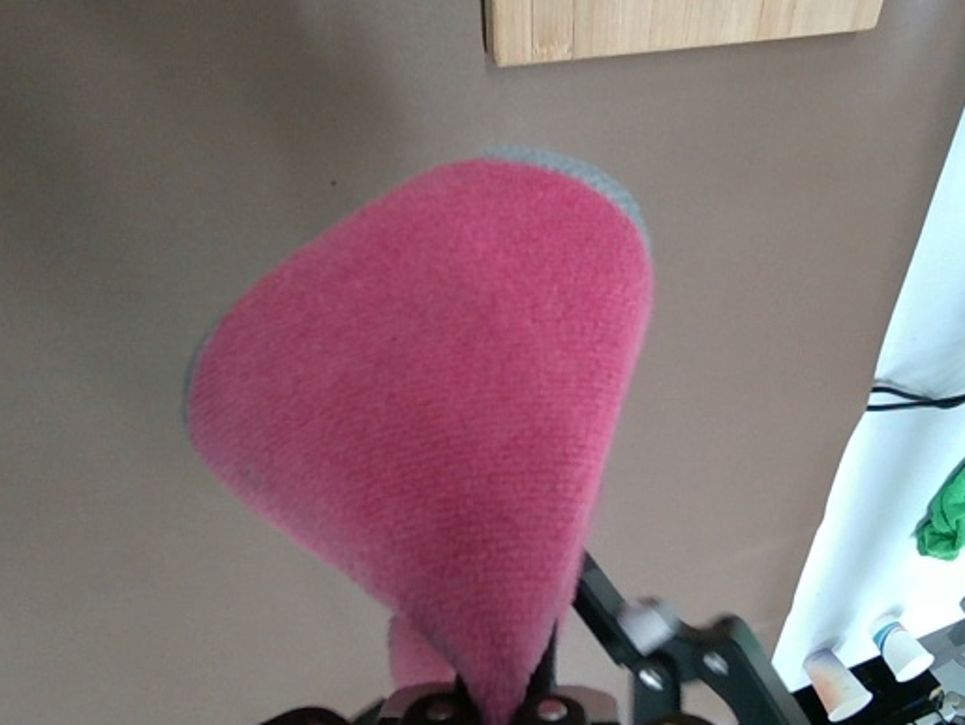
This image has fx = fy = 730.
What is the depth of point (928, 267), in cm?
61.8
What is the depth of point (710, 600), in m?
0.849
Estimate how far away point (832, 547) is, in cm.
88.6
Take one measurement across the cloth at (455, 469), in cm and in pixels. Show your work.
True size ≈ 8.6 cm
Endpoints: (339, 570), (650, 301)
Size in the image = √((650 - 339)² + (570 - 301)²) = 411 px
